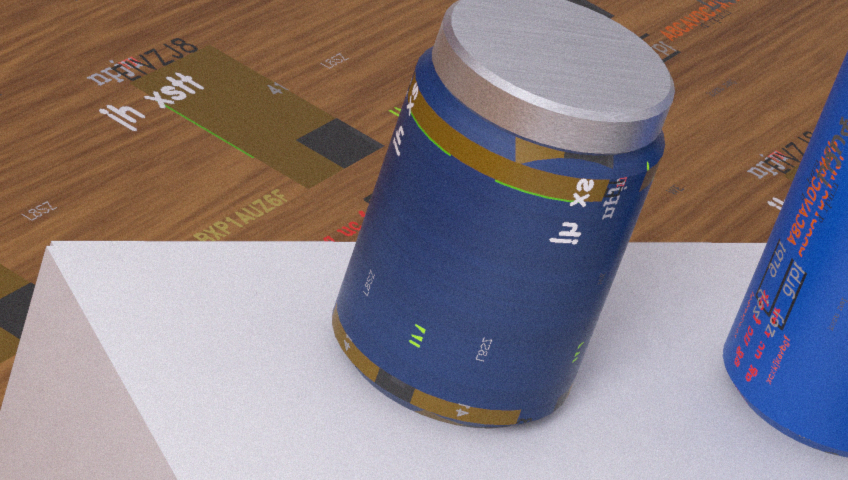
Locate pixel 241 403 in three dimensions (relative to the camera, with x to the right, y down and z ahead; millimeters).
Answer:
(-55, 49, 935)

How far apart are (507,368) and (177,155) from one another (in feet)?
2.434

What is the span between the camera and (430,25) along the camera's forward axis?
1.882 metres

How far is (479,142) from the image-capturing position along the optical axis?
0.908 meters

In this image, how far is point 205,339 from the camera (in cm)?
95.8

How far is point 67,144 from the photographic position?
1.639 metres

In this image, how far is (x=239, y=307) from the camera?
3.212ft

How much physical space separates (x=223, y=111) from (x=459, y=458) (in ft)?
2.607

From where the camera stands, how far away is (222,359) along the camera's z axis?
95.2cm

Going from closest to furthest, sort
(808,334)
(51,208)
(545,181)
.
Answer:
(545,181)
(808,334)
(51,208)

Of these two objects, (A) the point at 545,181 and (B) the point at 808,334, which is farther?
(B) the point at 808,334

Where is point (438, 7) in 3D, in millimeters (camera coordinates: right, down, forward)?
(9, -142, 1905)

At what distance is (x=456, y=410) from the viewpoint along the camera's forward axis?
3.114ft

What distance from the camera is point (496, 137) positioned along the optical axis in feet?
2.977

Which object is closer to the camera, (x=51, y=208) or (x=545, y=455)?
(x=545, y=455)

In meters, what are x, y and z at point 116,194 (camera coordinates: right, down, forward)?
(-0.159, -0.024, 1.611)

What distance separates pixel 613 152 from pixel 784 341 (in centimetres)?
11.8

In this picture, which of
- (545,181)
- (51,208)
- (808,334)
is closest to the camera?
(545,181)

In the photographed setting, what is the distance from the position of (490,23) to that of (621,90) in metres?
0.045

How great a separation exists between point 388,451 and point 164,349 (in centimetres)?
7.5

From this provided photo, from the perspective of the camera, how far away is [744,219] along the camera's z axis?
1.792 meters

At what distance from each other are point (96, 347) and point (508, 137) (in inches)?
5.61

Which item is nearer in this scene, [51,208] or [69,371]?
[69,371]
